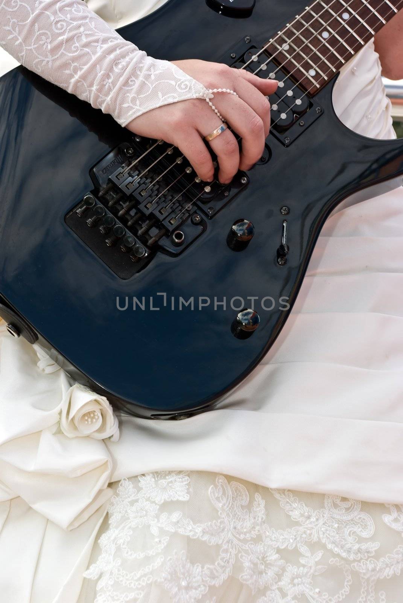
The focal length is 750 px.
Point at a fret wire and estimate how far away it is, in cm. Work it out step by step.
Location: (314, 49)
Endpoints: (291, 27), (335, 71)
Span in the image = √((335 - 291)² + (71 - 27)²) = 62 px
Actual span ≈ 5.8 cm
Distance = focal length × actual span / span in the image = 750 × 5.8 / 62 = 70.2 cm
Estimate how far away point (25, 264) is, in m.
0.617
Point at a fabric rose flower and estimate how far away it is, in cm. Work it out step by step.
Location: (87, 415)
Endpoints: (63, 400), (119, 435)
Span in the image = √((119 - 63)² + (435 - 400)²) = 66 px
Actual span ≈ 5.3 cm
Distance = focal length × actual span / span in the image = 750 × 5.3 / 66 = 60.2 cm
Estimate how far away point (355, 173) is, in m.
0.682
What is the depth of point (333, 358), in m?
0.655
